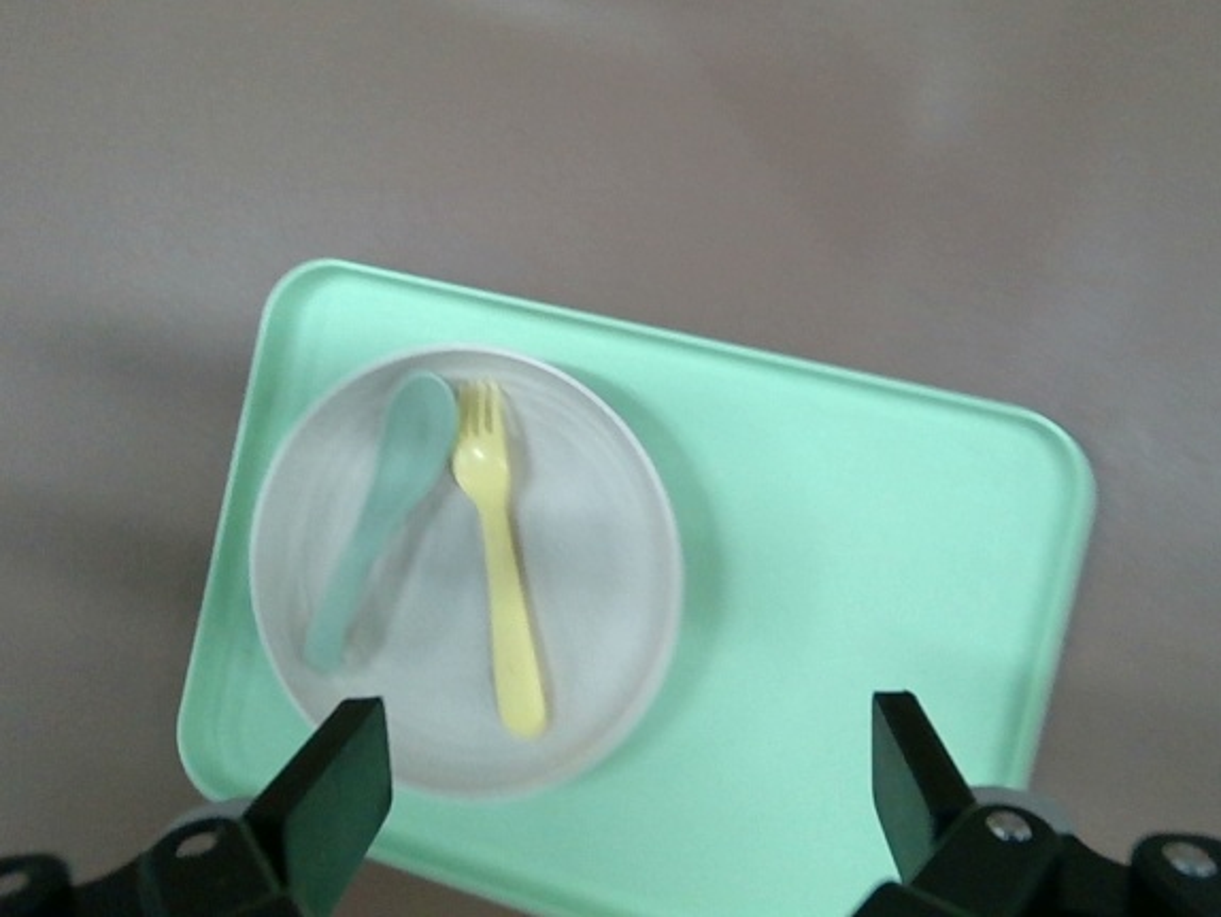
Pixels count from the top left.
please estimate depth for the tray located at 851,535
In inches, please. 13.8
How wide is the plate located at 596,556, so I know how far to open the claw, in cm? 19.7
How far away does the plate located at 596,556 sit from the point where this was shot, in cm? 36.7
